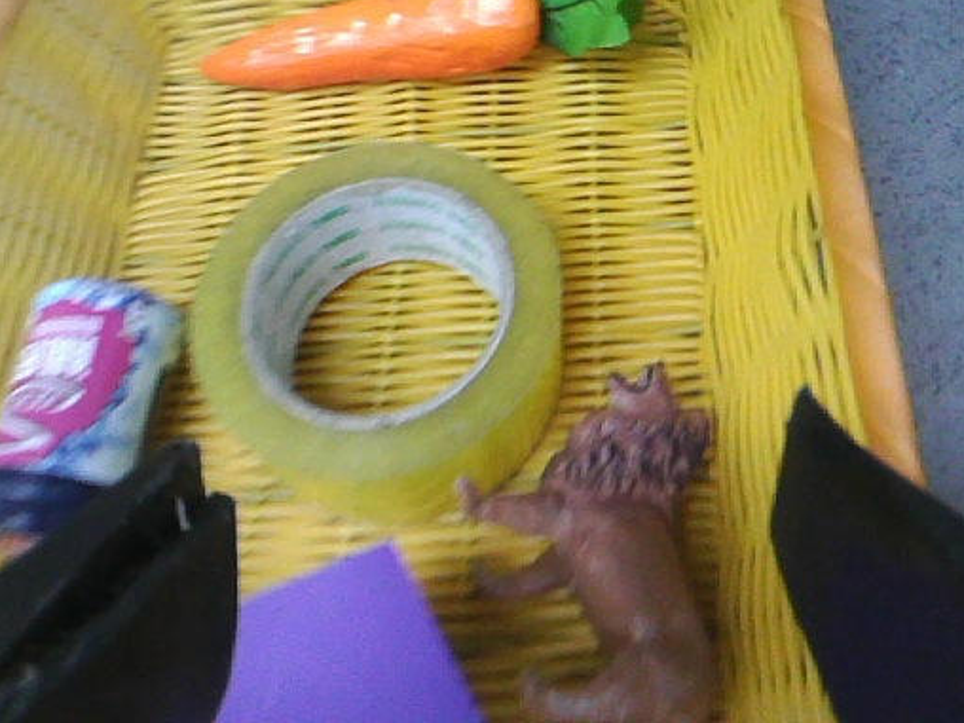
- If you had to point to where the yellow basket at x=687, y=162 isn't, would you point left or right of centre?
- Left.
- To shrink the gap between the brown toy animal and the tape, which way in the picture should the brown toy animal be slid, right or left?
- Left.
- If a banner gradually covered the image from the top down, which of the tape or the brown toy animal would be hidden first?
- The tape.
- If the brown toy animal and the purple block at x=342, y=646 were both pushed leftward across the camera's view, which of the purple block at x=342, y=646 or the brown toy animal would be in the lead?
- The purple block.
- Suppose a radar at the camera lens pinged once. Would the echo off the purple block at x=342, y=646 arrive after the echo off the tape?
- No.
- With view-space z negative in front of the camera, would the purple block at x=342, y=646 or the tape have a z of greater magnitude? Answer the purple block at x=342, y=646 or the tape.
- The tape.
